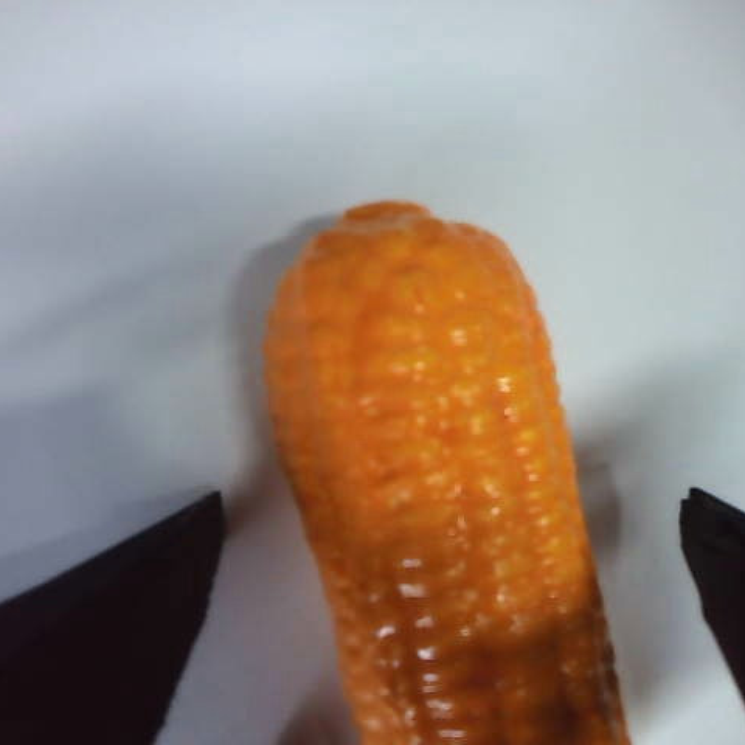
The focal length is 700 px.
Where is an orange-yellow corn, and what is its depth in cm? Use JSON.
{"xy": [443, 514], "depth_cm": 10.4}
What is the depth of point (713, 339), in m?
0.172
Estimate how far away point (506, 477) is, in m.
0.108
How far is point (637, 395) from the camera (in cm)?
16.5
